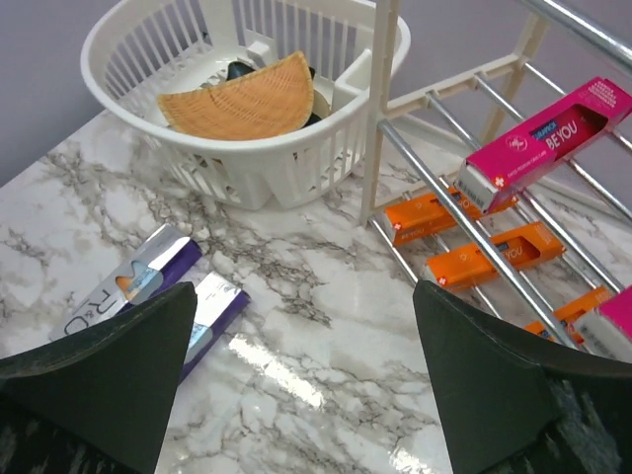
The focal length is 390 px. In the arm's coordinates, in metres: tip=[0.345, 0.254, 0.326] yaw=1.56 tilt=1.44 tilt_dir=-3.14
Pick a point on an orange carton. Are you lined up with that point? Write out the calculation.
Orange carton: pixel (527, 246)
Spot straight below the gripper: (331, 415)
Offset right in the picture: about 0.231 m
Offset up in the picture: about 0.167 m
Picture right, in the arm's axes = (cos(yaw), sin(yaw)) = (cos(1.56), sin(1.56)) = (0.011, 1.000)
Picture up, in the arm's axes = (-sin(yaw), cos(yaw)) = (-1.000, 0.011)
Move = offset right * picture right + offset up * picture up = 0.231 * (0.011, 1.000) + 0.167 * (-1.000, 0.011) = (-0.164, 0.233) m
Goal = tip + move = (0.345, 0.254) + (-0.164, 0.233) = (0.181, 0.487) m
Distance to move = sqrt((-0.164)^2 + 0.233^2) = 0.285 m
Lined up (within 0.02 m)? 0.285 >= 0.02, so no
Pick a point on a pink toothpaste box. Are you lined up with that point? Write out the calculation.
Pink toothpaste box: pixel (508, 165)
Spot straight below the gripper: (331, 415)
Offset right in the picture: about 0.141 m
Offset up in the picture: about 0.133 m
Picture right, in the arm's axes = (cos(yaw), sin(yaw)) = (cos(1.56), sin(1.56)) = (0.011, 1.000)
Picture up, in the arm's axes = (-sin(yaw), cos(yaw)) = (-1.000, 0.011)
Move = offset right * picture right + offset up * picture up = 0.141 * (0.011, 1.000) + 0.133 * (-1.000, 0.011) = (-0.131, 0.142) m
Goal = tip + move = (0.345, 0.254) + (-0.131, 0.142) = (0.214, 0.396) m
Distance to move = sqrt((-0.131)^2 + 0.142^2) = 0.193 m
Lined up (within 0.02 m)? 0.193 >= 0.02, so no
